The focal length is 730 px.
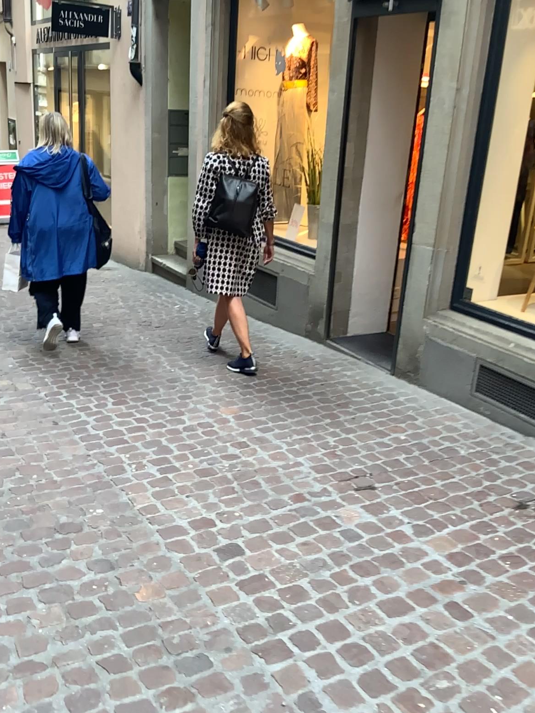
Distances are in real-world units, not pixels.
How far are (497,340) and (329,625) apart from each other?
2.14 metres

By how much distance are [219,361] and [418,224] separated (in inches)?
60.7

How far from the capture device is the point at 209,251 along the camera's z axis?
4.46 metres

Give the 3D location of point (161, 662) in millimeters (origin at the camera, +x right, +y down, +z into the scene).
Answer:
(-297, 855, 2053)

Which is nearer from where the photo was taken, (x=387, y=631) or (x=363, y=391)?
(x=387, y=631)

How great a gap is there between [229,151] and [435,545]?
265cm

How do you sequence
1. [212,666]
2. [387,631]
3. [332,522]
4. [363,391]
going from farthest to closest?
[363,391] > [332,522] > [387,631] > [212,666]

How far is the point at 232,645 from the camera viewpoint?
2.14 meters

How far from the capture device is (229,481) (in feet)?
10.4

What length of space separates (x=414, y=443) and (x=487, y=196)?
156 cm

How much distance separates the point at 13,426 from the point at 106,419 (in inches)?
18.1

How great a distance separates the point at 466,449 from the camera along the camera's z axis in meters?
3.52

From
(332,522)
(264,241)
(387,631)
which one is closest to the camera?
(387,631)

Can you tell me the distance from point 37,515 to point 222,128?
101 inches

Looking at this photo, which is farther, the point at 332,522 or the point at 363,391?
the point at 363,391

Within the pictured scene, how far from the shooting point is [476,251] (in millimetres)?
4294

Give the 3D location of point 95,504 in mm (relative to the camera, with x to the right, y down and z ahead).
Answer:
(-684, 593, 2925)

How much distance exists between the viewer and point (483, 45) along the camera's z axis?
12.6 feet

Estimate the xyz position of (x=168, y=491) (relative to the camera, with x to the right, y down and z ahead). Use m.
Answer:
(-0.42, 0.56, 3.07)

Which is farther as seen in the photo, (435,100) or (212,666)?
(435,100)

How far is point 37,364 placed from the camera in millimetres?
4659

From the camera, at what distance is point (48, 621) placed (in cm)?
220

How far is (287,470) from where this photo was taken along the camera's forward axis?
3284mm
